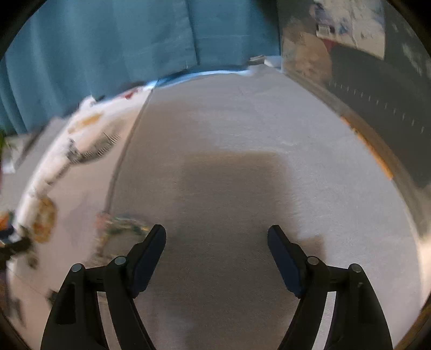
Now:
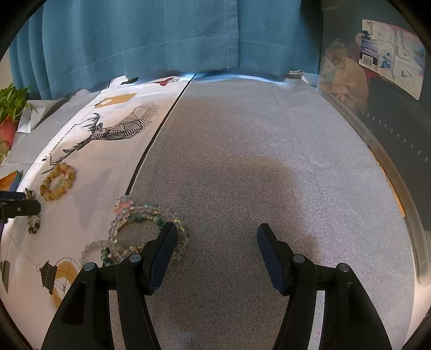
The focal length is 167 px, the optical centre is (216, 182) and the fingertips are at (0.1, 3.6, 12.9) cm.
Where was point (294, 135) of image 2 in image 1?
[261, 121]
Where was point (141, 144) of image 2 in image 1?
[114, 160]
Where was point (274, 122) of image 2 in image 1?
[241, 111]
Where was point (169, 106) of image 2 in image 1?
[135, 118]
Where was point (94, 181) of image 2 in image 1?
[78, 206]
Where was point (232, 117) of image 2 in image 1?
[198, 116]
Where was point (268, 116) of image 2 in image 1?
[234, 107]
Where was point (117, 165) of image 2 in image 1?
[95, 186]
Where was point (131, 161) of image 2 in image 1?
[107, 180]
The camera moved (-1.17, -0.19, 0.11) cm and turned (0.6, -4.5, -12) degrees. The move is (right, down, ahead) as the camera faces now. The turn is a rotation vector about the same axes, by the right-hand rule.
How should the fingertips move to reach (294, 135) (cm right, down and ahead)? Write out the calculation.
Same point in image 1: (261, 121)
Lens distortion: too large to triangulate
Estimated depth ≈ 20.6 cm
Right of the camera ≈ 10.9 cm
Down from the camera ≈ -6.4 cm
Offset = (right, down, depth) - fingertips = (10.9, -6.4, 20.6) - (0.1, 3.6, 12.9) = (10.8, -10.0, 7.7) cm
Would closing now pinch that exact spot? no
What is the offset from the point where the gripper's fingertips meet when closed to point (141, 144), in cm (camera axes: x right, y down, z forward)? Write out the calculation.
Same point in image 1: (114, 160)
Lens distortion: too large to triangulate
Estimated depth ≈ 19.5 cm
Right of the camera ≈ -9.7 cm
Down from the camera ≈ -4.9 cm
Offset = (right, down, depth) - fingertips = (-9.7, -4.9, 19.5) - (0.1, 3.6, 12.9) = (-9.8, -8.5, 6.6) cm
Would closing now pinch that exact spot? no
